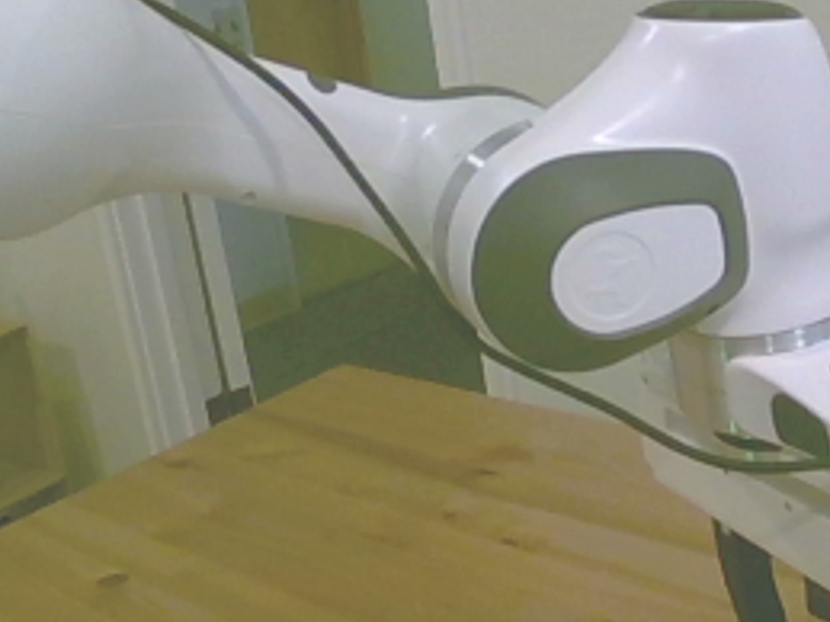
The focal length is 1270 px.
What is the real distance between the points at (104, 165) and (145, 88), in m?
0.033
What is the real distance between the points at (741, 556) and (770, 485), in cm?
7.3
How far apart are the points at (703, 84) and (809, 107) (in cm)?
4.5
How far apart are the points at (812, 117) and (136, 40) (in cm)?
25.2
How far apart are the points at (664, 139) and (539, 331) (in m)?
0.086
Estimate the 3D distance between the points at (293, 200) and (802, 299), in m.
0.217
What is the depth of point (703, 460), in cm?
60.8
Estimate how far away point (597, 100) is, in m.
0.483
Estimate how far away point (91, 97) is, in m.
0.402
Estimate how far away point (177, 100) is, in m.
0.485
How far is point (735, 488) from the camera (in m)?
0.589
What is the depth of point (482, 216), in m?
0.464
